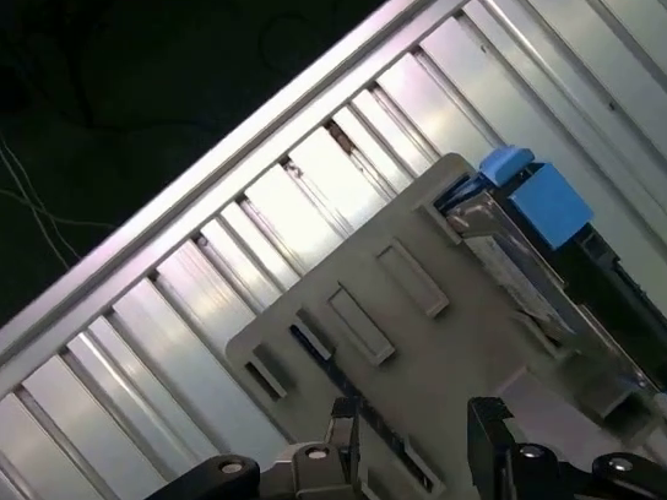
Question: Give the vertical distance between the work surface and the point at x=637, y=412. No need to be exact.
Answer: 4 centimetres

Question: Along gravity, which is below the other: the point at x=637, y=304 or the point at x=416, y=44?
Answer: the point at x=416, y=44

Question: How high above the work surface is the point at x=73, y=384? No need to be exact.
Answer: 0 centimetres

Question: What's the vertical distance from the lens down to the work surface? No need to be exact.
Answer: 34 centimetres

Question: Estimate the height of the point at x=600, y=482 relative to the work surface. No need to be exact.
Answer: 23 centimetres

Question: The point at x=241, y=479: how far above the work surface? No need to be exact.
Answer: 23 centimetres

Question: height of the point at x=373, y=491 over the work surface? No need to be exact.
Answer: 3 centimetres

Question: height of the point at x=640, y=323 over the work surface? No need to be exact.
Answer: 16 centimetres

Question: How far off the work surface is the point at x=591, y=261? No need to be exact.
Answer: 16 centimetres

